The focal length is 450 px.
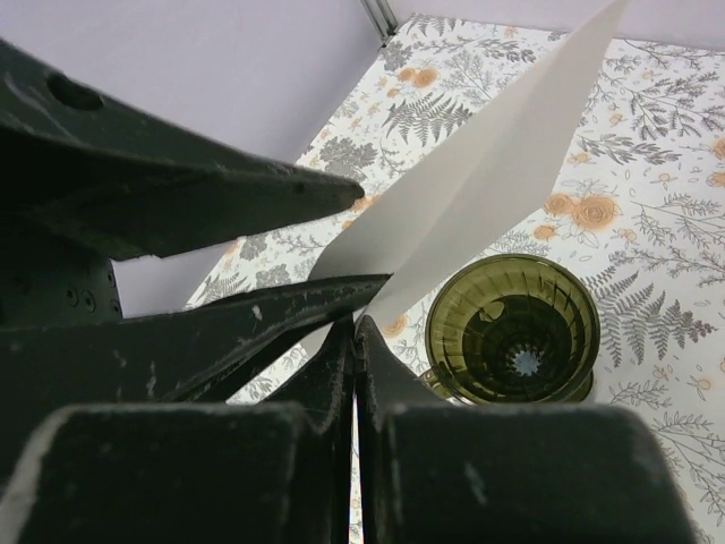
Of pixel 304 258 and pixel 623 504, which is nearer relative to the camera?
pixel 623 504

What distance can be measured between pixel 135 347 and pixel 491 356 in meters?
0.29

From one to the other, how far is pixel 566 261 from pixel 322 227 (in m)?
0.35

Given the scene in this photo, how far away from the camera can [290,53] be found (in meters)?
0.75

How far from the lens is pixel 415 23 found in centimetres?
78.2

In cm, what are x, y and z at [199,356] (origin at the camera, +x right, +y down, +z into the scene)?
(-3.0, 1.6, 8.4)

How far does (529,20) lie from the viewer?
642 millimetres

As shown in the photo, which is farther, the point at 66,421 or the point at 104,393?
the point at 104,393

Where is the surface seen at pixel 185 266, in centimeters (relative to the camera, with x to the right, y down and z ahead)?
(-31.5, -1.2, 79.4)

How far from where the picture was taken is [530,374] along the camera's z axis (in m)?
0.33

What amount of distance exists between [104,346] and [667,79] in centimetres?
64.5

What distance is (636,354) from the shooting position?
16.45 inches

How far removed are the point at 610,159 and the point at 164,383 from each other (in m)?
0.56

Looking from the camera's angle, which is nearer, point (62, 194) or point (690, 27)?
point (62, 194)

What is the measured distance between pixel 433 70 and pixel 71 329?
74.1 cm

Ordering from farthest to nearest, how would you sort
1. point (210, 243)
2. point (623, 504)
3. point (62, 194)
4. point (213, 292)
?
point (213, 292), point (210, 243), point (62, 194), point (623, 504)

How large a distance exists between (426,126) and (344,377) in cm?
63.0

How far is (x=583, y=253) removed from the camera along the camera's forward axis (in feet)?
1.57

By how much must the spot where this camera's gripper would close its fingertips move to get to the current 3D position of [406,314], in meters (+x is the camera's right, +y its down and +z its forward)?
(0.058, 0.033, 0.400)

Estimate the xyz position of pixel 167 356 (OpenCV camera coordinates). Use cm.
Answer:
(-3.4, 1.5, 7.9)

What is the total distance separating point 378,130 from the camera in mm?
711

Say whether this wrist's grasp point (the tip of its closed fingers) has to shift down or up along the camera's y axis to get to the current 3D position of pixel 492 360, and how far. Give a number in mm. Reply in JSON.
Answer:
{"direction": "down", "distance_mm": 48}

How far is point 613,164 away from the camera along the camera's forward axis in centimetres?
50.4

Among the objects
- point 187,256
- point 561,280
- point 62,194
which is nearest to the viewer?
point 62,194

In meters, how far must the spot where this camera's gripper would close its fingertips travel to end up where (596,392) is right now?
0.37

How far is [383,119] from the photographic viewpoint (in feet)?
2.35

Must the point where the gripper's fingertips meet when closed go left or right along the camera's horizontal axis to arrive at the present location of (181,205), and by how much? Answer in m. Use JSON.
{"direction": "left", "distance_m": 0.039}
